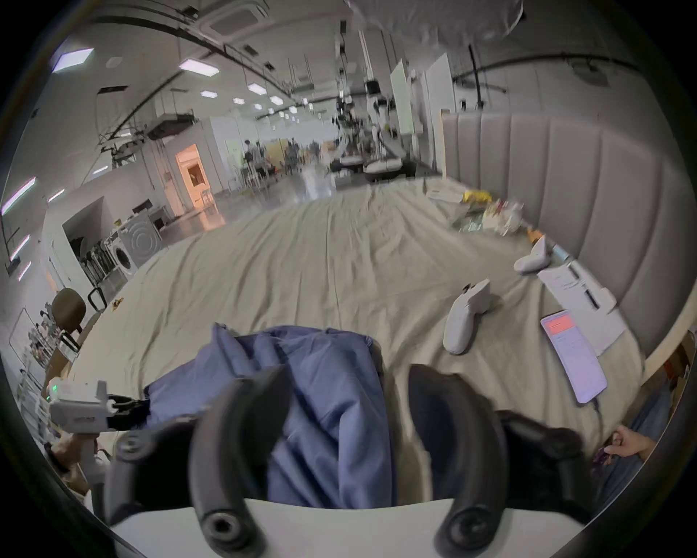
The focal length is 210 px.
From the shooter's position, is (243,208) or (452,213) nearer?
(452,213)

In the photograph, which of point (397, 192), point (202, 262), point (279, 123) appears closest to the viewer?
point (202, 262)

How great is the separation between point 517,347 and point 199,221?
550.4 centimetres

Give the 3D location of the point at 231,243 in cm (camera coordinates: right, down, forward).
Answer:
(-46.4, -14.2, 72.0)

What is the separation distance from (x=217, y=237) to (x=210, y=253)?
18.9 cm

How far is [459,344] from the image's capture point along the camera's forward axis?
0.794 ft

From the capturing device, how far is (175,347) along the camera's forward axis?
12.87 inches

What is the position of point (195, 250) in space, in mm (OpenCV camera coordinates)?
(-697, -129, 766)

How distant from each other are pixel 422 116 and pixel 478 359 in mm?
3993

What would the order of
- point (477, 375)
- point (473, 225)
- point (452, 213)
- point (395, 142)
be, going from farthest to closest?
point (395, 142), point (452, 213), point (473, 225), point (477, 375)

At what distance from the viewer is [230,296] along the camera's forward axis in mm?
439

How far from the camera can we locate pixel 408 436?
0.581ft

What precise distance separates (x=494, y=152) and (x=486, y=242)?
381 mm

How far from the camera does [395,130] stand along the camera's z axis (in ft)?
7.477

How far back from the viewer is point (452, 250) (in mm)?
423

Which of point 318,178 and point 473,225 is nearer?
point 473,225

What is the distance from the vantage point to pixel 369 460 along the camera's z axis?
134 millimetres

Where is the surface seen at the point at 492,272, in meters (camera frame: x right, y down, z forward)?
(0.284, -0.014, 0.345)

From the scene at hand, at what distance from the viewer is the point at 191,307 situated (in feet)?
1.418

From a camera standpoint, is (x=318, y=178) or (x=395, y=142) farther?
(x=318, y=178)

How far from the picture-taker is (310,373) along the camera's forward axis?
232 millimetres

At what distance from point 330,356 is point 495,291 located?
30.1cm

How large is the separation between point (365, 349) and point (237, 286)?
37.1cm
